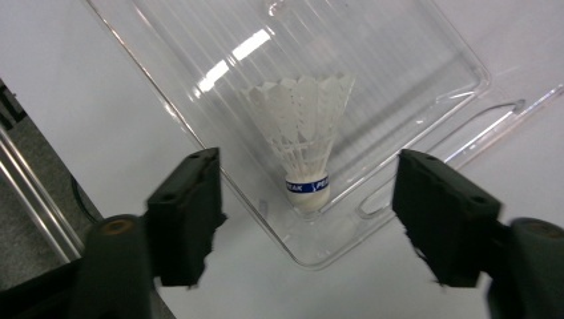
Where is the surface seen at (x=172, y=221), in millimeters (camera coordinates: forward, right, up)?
(70, -27, -15)

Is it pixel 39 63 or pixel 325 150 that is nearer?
pixel 325 150

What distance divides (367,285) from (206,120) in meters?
0.159

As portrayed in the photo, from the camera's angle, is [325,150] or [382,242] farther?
[382,242]

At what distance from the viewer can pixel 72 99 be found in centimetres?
20.4

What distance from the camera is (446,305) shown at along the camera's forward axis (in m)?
0.197

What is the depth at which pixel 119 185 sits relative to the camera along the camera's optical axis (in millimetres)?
206

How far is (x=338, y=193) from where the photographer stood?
19.5cm

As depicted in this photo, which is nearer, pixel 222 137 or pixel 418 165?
pixel 418 165

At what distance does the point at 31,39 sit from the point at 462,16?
293 millimetres

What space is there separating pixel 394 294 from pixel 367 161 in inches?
3.72

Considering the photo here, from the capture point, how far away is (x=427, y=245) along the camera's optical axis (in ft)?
0.272

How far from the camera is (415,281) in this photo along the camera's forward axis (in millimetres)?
197

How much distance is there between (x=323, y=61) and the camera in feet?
0.620

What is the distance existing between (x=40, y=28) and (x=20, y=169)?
847mm

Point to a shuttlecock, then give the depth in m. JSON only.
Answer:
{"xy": [306, 142], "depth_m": 0.158}

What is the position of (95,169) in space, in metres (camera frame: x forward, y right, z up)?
(0.207, -0.135, -0.007)

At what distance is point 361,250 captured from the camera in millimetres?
197

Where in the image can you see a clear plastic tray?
(426, 40)
